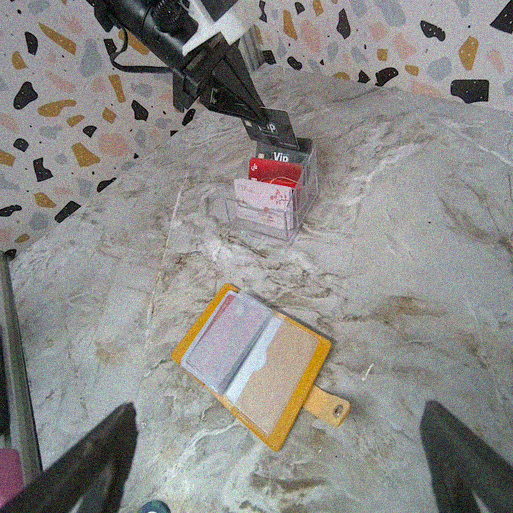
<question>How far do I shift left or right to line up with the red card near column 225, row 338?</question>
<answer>0.06 m left</answer>
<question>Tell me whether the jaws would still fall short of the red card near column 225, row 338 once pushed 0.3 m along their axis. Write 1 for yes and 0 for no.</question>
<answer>0</answer>
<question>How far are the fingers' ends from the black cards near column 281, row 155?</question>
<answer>0.35 m</answer>
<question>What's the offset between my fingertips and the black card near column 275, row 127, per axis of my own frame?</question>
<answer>0.00 m left, 0.06 m up, 0.33 m forward</answer>
